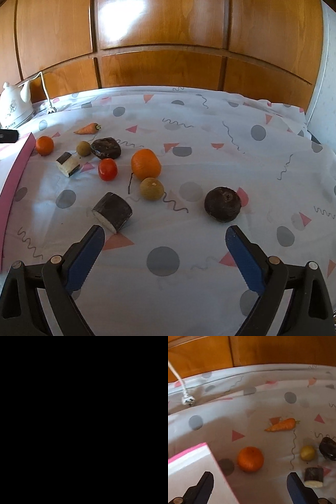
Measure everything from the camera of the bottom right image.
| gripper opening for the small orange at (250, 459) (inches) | 1.5 |
